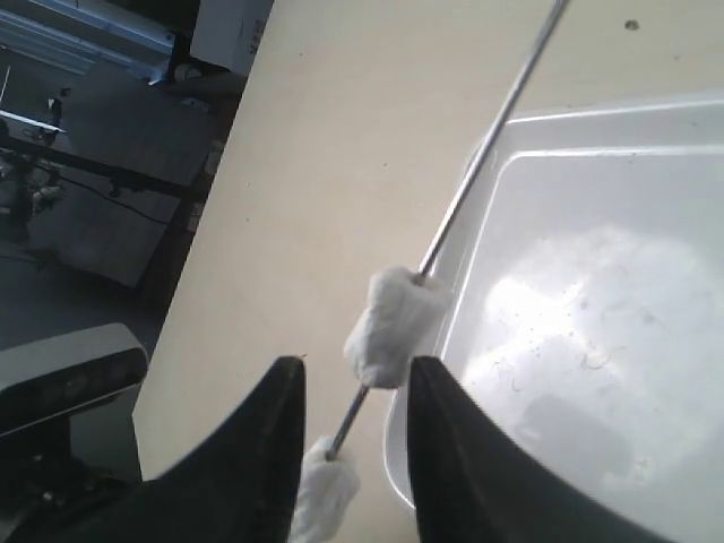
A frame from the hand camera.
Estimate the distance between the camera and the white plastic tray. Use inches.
About 8.6 inches from the camera.
